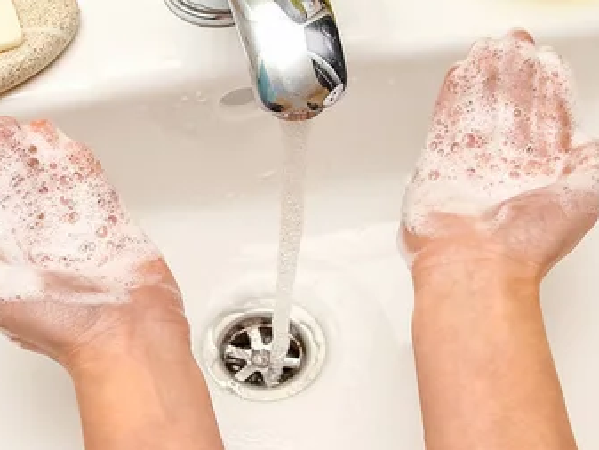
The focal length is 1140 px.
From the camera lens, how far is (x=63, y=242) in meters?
0.54

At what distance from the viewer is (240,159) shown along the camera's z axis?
1.97 feet

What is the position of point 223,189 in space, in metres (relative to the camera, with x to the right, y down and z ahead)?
(-0.04, -0.02, 0.62)

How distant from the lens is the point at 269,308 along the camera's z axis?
0.62 m

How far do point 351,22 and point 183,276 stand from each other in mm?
166

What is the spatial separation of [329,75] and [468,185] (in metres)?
0.15

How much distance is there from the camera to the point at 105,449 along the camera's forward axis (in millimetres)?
494

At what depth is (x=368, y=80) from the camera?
0.57m

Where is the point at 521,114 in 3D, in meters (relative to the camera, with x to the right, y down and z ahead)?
(0.11, -0.05, 0.57)

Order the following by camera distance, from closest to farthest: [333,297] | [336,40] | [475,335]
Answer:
[336,40] < [475,335] < [333,297]

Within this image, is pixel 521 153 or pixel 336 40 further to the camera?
pixel 521 153

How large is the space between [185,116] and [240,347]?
13 centimetres

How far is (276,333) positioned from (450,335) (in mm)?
104

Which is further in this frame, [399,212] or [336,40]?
[399,212]

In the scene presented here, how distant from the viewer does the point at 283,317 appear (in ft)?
1.91

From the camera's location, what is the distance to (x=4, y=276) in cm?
51

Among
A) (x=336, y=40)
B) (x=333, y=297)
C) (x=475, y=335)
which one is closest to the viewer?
(x=336, y=40)

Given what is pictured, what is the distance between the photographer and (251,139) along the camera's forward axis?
59cm

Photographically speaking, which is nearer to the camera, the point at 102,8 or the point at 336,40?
the point at 336,40

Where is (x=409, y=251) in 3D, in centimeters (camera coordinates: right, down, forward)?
(5, 1, 57)

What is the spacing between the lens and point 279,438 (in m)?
0.58

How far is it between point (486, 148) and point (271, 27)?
0.53 feet
